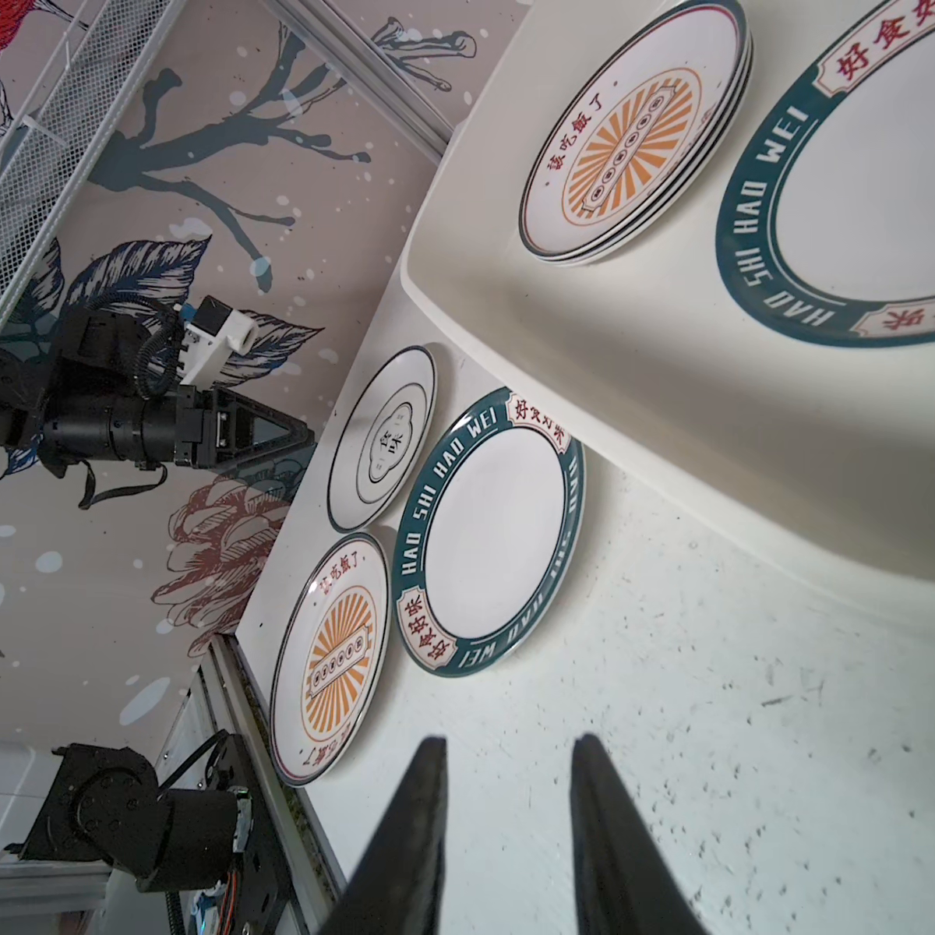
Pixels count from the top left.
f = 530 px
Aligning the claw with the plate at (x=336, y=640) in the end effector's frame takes 0.138 m to the left and 0.235 m down.
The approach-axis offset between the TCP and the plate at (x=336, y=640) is 0.267 m.
